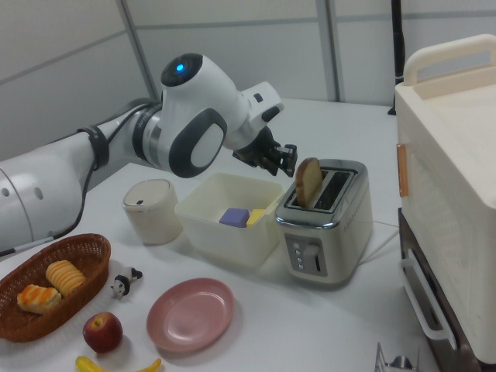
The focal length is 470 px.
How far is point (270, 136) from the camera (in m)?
0.841
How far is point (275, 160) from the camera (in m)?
0.903
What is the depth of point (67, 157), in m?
0.601
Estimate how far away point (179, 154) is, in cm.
68.2
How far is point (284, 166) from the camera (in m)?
0.908
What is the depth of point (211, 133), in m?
0.697
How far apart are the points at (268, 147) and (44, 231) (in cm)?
41.9
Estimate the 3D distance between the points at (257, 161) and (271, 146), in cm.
6.7
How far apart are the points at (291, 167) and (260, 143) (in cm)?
10.1
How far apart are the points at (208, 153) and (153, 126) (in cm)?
9.1
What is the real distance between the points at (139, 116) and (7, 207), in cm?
27.1
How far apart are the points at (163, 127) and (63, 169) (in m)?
0.171
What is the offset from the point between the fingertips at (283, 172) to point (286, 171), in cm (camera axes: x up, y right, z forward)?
0.0, 0.3, -3.8
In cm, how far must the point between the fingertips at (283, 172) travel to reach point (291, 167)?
7.3
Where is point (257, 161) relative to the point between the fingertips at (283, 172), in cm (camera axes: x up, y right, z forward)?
1.9, -5.4, -6.3
